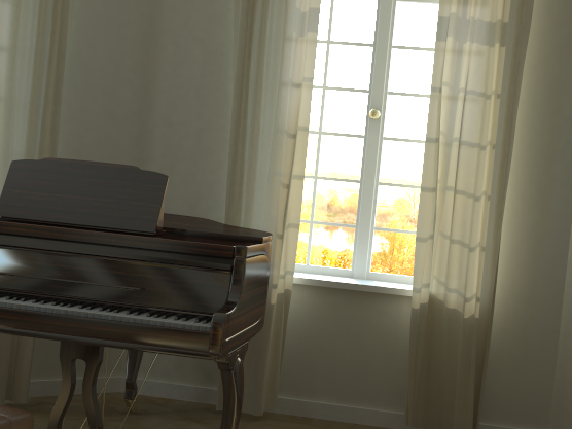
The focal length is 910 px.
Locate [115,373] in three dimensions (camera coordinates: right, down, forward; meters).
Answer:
(-1.08, 1.02, 5.85)

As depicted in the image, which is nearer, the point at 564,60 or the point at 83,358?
the point at 83,358

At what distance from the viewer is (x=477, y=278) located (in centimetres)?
521

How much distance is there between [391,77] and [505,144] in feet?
3.12

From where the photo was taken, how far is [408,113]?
579 centimetres

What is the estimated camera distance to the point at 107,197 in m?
3.91

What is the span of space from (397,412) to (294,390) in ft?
2.13

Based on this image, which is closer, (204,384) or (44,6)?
(44,6)

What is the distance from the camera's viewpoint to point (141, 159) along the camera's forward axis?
19.1 ft

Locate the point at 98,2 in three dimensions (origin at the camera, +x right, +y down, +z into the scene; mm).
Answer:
(-1127, -1275, 5599)

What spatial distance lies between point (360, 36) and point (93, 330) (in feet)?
9.91

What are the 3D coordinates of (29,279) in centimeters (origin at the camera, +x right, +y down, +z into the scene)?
(-107, 27, 386)

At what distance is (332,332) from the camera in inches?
220

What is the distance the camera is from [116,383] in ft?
19.1

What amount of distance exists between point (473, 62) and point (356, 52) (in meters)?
0.90

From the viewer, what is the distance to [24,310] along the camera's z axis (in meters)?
3.65

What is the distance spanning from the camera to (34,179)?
3.99 meters

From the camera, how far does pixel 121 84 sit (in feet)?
18.8

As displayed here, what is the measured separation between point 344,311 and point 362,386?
0.47 meters

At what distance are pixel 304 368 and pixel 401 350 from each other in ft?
2.03

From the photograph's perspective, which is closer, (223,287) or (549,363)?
(223,287)

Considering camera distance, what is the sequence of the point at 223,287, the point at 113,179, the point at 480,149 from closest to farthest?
1. the point at 223,287
2. the point at 113,179
3. the point at 480,149

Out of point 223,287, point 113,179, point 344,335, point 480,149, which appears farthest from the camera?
point 344,335
